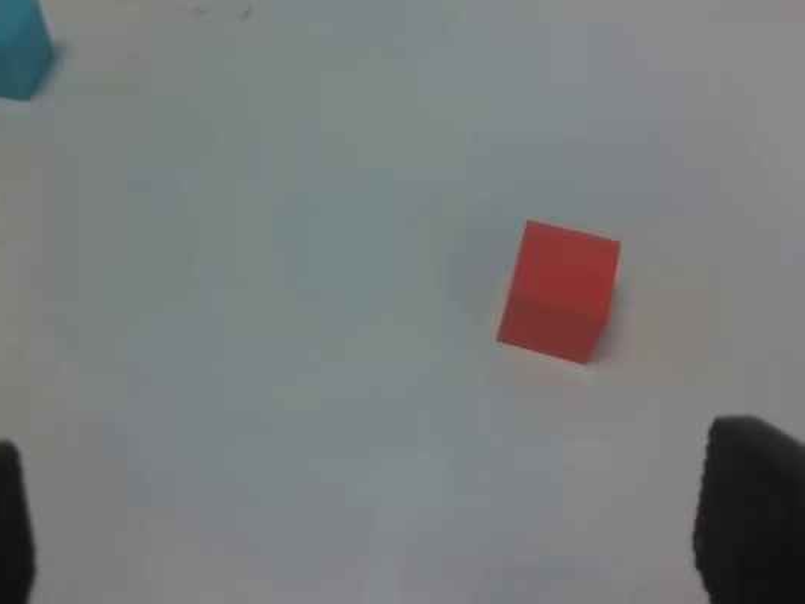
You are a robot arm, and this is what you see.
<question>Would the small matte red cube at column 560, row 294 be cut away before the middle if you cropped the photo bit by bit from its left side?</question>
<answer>no</answer>
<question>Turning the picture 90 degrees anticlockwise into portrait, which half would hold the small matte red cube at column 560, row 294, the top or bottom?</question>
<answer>top</answer>
